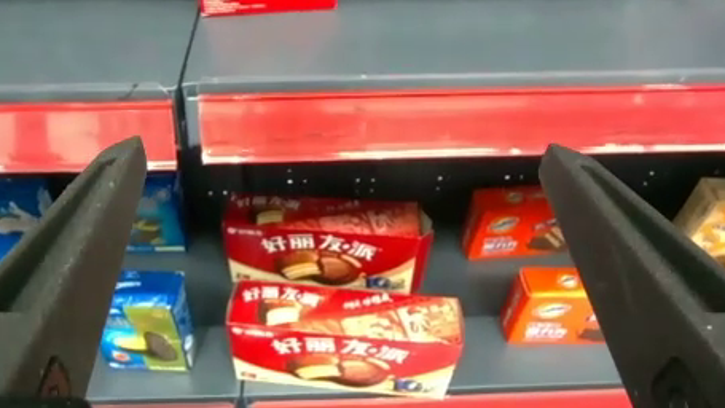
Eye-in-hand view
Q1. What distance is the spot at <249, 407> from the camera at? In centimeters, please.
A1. Depth: 57.6 cm.

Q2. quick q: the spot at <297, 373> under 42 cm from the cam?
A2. No.

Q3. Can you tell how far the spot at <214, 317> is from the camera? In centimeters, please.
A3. I'd say 63.1 cm.

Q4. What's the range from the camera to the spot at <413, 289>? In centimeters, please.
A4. 67.6 cm.

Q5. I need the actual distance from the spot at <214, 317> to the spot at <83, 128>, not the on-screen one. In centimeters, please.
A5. Just about 39.3 cm.

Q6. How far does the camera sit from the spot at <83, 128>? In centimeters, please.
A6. That's 28.5 cm.

